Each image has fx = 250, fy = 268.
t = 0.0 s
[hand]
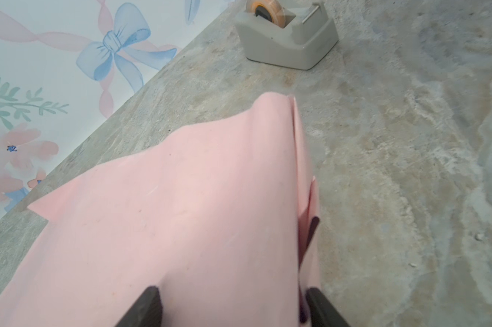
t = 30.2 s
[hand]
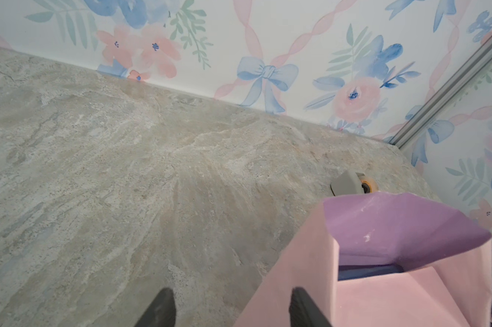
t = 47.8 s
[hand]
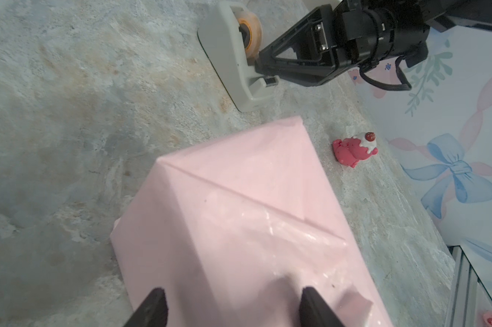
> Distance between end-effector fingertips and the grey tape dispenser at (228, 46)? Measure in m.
0.252
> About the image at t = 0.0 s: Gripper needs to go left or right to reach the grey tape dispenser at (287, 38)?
right
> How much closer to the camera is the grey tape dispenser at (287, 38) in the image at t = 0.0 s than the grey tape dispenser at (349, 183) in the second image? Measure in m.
0.188
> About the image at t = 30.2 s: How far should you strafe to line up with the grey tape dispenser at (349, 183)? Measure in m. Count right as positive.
0.202
